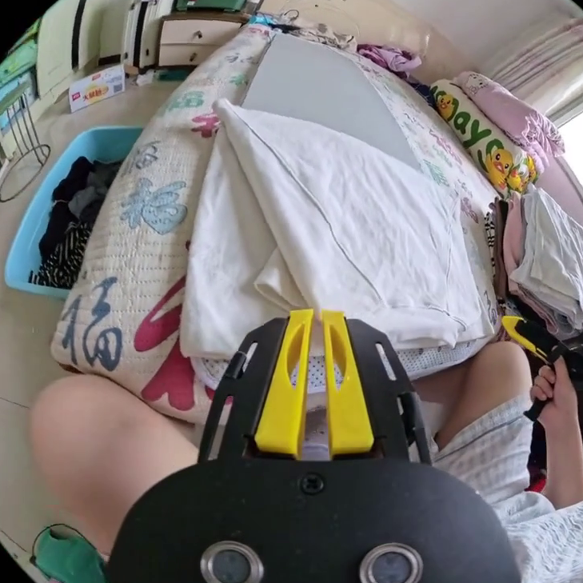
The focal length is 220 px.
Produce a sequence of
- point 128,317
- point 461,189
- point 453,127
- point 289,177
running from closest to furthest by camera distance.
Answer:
point 128,317 < point 289,177 < point 461,189 < point 453,127

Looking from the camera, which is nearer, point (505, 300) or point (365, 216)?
point (365, 216)

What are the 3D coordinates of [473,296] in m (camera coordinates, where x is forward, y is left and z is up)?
(0.352, -0.360, -0.004)

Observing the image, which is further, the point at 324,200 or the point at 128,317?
the point at 324,200

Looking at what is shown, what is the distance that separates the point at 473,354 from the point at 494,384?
95mm

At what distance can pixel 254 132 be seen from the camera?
0.28 metres

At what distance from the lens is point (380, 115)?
0.56 m

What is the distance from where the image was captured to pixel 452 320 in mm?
296

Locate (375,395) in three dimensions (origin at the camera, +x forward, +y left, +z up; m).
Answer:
(0.070, -0.029, -0.036)

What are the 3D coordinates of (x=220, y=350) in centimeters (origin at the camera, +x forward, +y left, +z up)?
(19.6, 6.6, -5.3)

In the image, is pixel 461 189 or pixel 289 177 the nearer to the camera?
pixel 289 177

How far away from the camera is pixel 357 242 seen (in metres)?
0.28

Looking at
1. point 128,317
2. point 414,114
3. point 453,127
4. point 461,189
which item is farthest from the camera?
point 453,127

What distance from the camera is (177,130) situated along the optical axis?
1.004 ft

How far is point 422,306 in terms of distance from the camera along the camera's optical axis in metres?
0.28

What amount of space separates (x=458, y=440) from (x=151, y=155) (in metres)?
0.71

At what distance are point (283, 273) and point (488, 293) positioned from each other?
1.858ft

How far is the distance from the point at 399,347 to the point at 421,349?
0.223 ft

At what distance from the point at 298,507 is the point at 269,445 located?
2.3 cm

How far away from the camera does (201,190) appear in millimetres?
260

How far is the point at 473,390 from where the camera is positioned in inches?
14.07

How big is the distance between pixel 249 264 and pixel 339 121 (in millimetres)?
440

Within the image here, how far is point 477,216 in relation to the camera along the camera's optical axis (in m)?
0.59
